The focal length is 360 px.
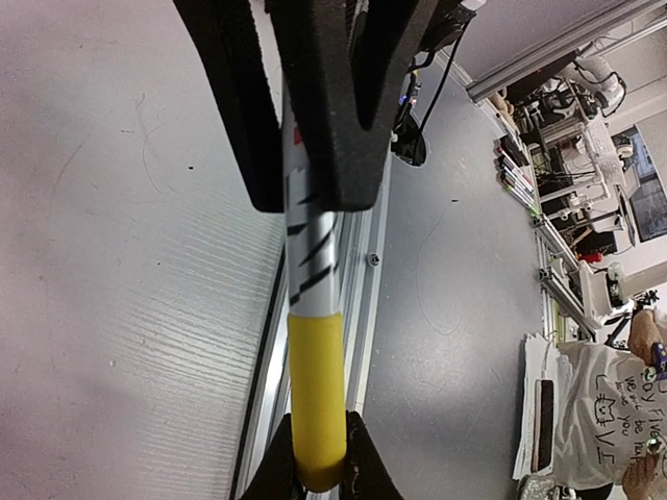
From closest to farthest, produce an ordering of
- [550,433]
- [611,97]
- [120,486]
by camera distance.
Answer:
[120,486]
[550,433]
[611,97]

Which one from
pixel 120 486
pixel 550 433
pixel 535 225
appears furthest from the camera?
pixel 535 225

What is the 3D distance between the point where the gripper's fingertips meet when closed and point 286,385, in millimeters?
144

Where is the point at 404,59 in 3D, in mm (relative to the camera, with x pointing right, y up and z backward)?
(18, 41, -70)

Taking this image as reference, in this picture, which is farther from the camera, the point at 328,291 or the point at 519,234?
the point at 519,234

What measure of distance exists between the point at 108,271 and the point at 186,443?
0.12 meters

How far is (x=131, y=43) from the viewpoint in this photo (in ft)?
0.76

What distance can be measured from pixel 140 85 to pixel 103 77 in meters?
0.03

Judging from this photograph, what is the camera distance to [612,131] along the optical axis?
2058mm

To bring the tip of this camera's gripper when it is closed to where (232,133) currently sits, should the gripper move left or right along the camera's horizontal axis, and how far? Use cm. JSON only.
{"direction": "left", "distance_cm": 1.7}

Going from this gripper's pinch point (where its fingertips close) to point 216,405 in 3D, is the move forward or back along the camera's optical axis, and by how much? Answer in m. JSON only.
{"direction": "forward", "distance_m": 0.112}

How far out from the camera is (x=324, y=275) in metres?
0.06

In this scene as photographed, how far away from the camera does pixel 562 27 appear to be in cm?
45.7

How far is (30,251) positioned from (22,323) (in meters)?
0.04

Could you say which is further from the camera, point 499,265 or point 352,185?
point 499,265

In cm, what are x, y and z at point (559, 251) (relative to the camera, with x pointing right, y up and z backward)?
(51.8, -1.7, -66.7)

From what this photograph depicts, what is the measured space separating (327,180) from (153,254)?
0.19 meters

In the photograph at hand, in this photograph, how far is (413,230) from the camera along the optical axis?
0.36 meters

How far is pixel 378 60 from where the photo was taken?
0.07 metres

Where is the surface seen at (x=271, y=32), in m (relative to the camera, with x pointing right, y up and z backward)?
(-0.058, 0.228, -0.335)

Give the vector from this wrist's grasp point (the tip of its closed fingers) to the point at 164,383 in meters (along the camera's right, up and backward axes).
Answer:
(-0.098, -0.034, -0.097)

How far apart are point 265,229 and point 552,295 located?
608mm

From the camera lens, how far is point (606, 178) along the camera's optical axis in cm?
126.2

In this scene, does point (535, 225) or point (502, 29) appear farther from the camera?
point (535, 225)

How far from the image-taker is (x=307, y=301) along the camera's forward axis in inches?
2.48

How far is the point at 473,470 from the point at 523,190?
516mm

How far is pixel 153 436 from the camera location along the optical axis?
175 mm
